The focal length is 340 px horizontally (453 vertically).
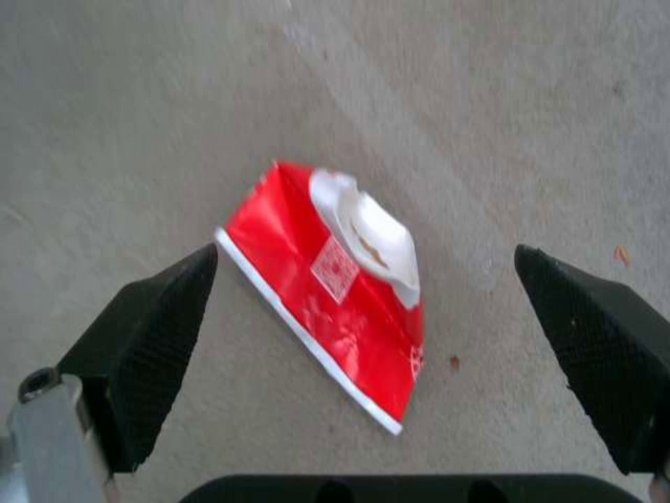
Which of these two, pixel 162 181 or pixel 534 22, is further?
pixel 534 22

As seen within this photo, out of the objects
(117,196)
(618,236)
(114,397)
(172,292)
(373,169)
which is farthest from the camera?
(618,236)

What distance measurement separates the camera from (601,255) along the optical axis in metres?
0.300

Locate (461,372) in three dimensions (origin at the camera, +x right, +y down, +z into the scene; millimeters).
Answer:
(93, 67, 254)

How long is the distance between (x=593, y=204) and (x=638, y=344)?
0.942 ft

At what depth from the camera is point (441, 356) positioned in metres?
0.252

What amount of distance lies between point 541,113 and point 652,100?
0.479 feet

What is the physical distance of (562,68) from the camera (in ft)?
1.071

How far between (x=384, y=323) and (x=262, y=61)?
0.538 feet

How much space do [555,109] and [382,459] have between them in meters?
0.277

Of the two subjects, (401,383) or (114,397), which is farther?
(401,383)

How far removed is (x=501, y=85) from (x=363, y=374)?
0.734 feet

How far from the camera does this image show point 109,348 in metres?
0.075

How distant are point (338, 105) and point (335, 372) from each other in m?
0.144

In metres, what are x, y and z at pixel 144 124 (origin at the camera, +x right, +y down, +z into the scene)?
(-0.121, -0.061, 0.218)

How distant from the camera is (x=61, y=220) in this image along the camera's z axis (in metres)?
0.197

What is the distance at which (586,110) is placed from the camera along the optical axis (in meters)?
0.324

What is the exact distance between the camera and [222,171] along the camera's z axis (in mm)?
225

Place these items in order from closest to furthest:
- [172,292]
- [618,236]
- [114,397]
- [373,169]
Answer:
1. [114,397]
2. [172,292]
3. [373,169]
4. [618,236]

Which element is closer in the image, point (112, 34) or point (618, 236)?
point (112, 34)

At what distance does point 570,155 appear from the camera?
30.9 centimetres

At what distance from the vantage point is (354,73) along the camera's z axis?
0.265 metres

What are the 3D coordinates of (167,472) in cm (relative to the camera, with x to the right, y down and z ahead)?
(-9.3, 9.1, 18.9)
